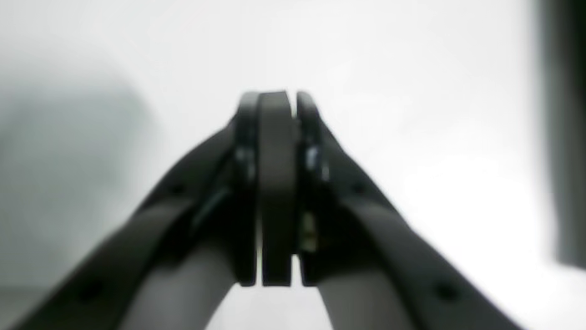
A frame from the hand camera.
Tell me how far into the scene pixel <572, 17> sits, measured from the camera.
Depth: 7.0 inches.
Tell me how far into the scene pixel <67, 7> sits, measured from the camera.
Depth: 6.1 inches.
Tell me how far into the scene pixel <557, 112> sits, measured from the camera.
Depth: 7.0 inches.
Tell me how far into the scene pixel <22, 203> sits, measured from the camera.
Depth: 5.9 inches.
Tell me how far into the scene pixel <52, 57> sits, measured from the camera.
Depth: 6.0 inches.
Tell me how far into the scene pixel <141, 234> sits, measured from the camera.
Depth: 2.9 inches.
